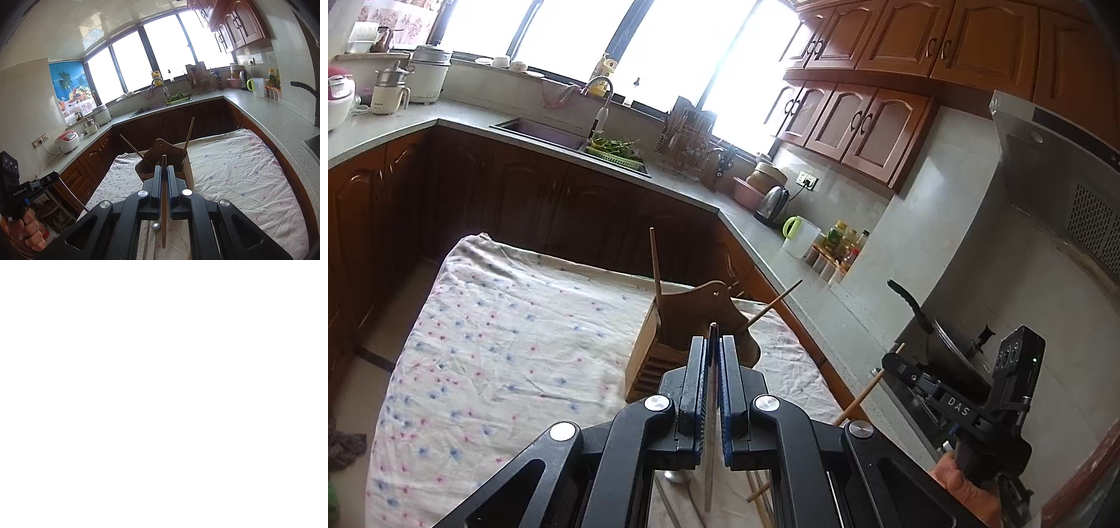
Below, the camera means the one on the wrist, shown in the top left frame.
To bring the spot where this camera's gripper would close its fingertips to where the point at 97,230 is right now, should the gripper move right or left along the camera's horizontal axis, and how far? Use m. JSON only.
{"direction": "left", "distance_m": 0.034}

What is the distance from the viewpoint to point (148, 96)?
6.028ft

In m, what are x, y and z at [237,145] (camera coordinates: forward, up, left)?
(0.477, -0.036, -0.332)

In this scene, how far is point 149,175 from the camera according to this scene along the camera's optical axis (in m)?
0.342

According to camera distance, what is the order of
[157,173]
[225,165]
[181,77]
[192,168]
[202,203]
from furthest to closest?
[181,77] → [192,168] → [225,165] → [157,173] → [202,203]

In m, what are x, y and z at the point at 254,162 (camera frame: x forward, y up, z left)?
(0.349, -0.093, -0.337)

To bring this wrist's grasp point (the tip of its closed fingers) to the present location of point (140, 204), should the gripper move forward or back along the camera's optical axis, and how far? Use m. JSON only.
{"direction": "back", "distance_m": 0.059}

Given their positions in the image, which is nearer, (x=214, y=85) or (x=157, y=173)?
(x=157, y=173)

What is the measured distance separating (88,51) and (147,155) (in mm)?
2666

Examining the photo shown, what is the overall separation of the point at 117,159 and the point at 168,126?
835 millimetres

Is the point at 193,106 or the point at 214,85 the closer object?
the point at 193,106

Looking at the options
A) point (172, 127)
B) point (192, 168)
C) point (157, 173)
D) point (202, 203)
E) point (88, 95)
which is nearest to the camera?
point (202, 203)

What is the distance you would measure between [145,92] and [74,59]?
5.657 feet

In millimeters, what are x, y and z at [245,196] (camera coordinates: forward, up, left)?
(265, -171, -237)

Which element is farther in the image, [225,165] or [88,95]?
[88,95]

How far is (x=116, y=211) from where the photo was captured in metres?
0.062

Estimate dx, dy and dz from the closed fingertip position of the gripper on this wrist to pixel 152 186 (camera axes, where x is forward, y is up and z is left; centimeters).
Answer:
(-4.0, -0.1, 0.9)

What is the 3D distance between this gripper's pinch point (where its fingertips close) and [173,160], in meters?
0.232

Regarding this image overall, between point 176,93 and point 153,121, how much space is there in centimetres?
60.6

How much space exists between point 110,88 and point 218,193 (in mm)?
2422

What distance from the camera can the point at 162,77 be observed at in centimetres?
179.5

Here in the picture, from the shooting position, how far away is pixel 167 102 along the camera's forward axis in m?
1.459

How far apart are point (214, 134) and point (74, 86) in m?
2.384

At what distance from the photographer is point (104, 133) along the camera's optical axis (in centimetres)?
142.7

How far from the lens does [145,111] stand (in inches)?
71.01

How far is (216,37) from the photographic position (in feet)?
3.842

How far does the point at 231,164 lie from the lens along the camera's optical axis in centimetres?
40.1
